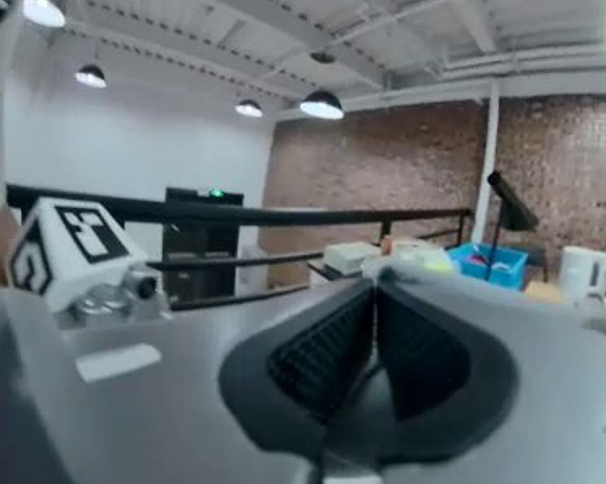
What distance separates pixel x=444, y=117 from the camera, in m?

2.431 meters

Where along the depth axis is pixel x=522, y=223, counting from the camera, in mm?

557 millimeters

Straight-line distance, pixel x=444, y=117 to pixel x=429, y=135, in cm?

30.9 centimeters

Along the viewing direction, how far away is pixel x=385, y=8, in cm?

139.4 centimeters

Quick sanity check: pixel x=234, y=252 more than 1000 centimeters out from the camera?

no

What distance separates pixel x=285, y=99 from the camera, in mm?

5569 millimeters

